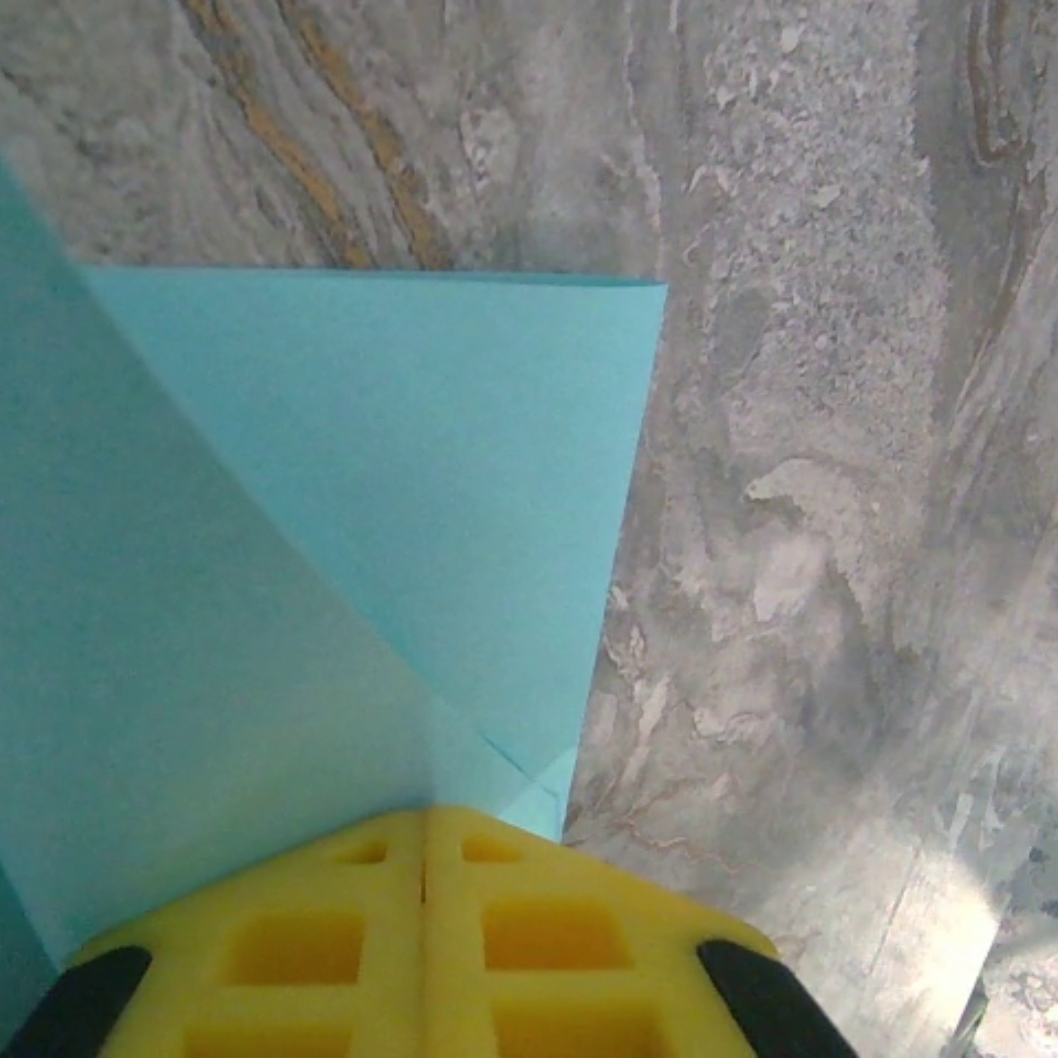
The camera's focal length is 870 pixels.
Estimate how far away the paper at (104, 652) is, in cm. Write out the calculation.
Real size ≈ 5.1 cm
Edge pixels: (46, 949), (180, 272)
Size in pixels = √((180 - 46)² + (949 - 272)²) = 690 px
Distance from the camera = focal length × real size / size in pixels = 870 × 5.1 / 690 = 6.4 cm
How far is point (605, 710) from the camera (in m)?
0.11
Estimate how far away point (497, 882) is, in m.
0.07
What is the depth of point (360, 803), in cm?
8.4
